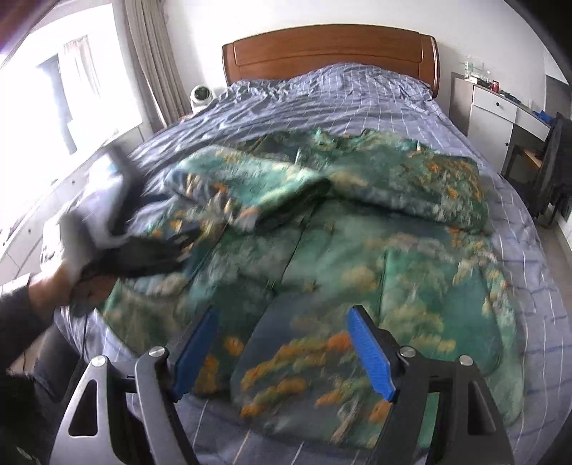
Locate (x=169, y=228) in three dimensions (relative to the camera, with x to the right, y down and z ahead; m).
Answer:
(-0.175, -0.029, 0.312)

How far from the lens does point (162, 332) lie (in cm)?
19.5

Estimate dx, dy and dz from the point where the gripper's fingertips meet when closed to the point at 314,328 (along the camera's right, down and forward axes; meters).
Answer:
(0.026, 0.030, 0.040)

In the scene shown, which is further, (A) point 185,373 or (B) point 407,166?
(B) point 407,166

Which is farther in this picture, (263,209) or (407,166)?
(407,166)

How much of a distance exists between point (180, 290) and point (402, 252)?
24.9 centimetres

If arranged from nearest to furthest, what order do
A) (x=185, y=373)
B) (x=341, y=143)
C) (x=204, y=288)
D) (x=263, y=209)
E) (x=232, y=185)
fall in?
(x=185, y=373), (x=204, y=288), (x=263, y=209), (x=232, y=185), (x=341, y=143)

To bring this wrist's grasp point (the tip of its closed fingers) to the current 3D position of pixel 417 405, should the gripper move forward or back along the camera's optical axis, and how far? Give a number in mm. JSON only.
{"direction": "back", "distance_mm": 86}

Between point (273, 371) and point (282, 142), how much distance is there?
484 millimetres

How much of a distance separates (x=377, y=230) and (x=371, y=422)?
0.678 feet

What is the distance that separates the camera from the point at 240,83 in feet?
4.407

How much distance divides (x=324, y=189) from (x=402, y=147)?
10.24 inches

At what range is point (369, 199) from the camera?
29.3cm

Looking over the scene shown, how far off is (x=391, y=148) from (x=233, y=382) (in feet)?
1.648

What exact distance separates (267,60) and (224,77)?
1.564 ft

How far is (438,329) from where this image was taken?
0.151 meters

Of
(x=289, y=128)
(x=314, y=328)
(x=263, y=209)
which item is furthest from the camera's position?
(x=289, y=128)

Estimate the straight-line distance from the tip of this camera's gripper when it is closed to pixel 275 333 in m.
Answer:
0.053

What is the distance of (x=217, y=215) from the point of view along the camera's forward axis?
308 mm

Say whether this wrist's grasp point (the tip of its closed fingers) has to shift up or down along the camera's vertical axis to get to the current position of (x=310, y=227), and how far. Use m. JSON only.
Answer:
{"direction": "up", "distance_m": 0.060}

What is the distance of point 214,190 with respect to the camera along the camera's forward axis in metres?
0.302

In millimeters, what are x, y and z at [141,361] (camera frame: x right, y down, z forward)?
(-53, 44, 62)

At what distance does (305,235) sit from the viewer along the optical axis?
26.3 cm

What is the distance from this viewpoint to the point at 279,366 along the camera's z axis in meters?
0.151

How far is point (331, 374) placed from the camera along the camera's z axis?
0.471 feet

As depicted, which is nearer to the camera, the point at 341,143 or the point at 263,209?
the point at 263,209

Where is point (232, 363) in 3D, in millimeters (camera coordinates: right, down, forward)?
(-41, 98, 163)
